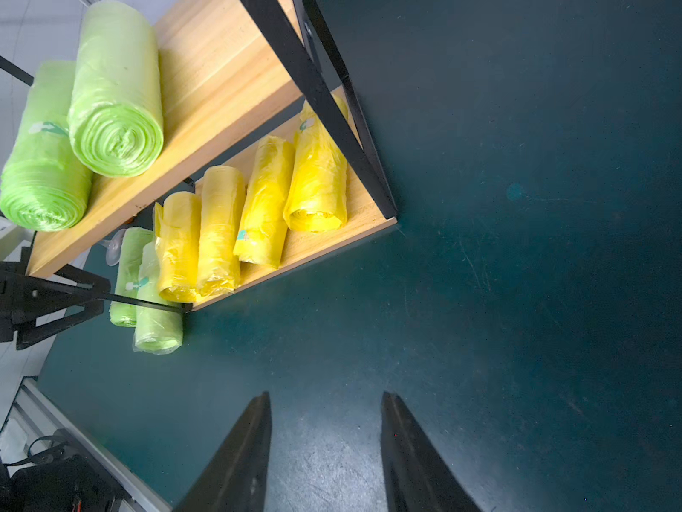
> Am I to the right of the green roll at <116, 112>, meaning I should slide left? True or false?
true
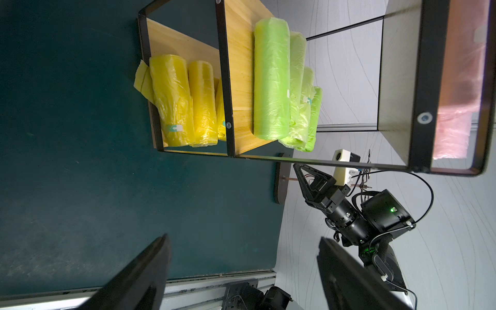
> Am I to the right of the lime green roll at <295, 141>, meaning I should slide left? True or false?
false
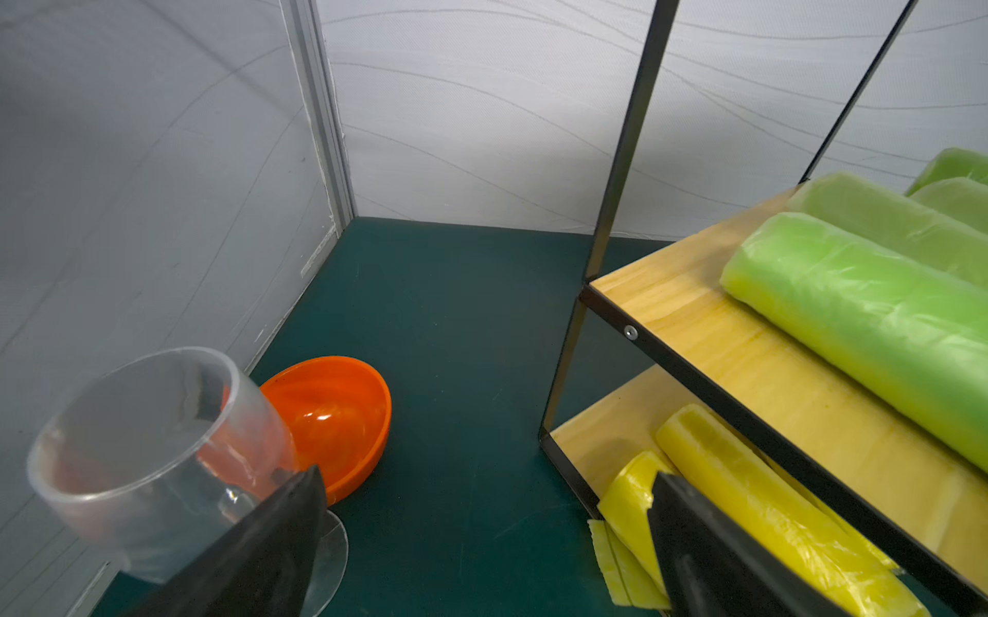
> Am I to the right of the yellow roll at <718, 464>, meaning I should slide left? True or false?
false
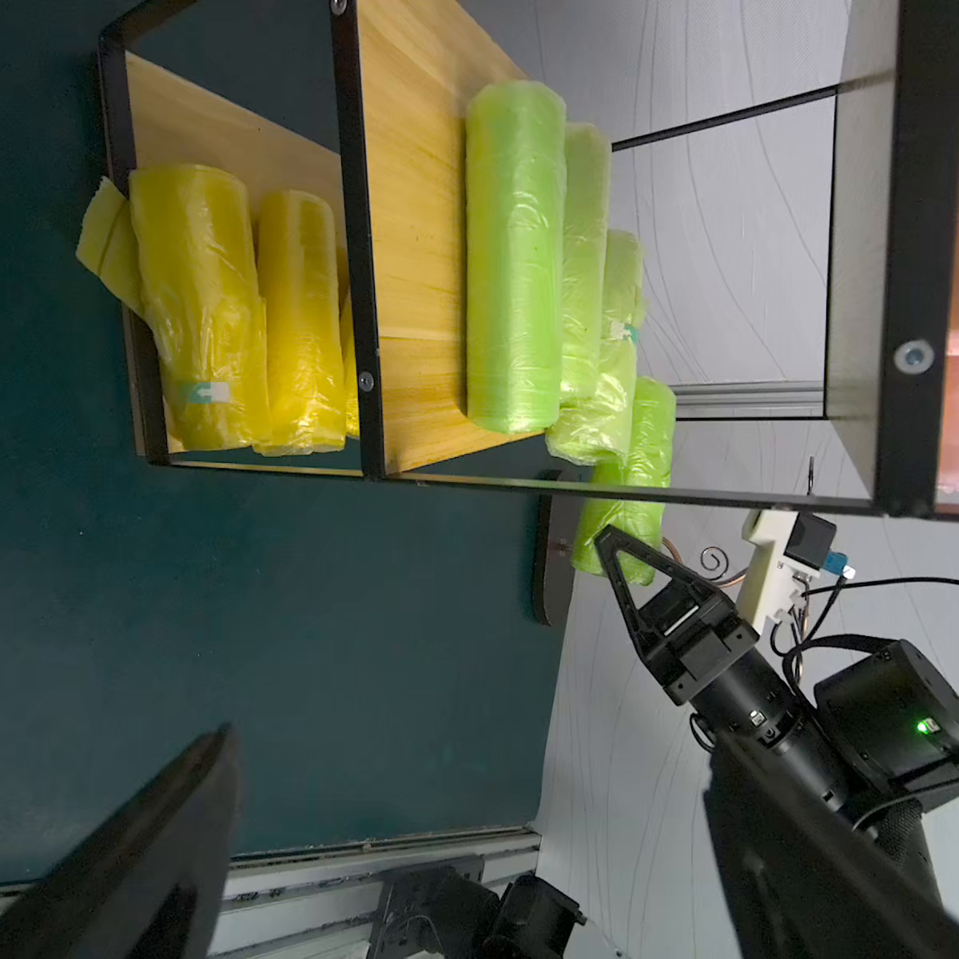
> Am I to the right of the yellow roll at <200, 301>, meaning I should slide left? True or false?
true
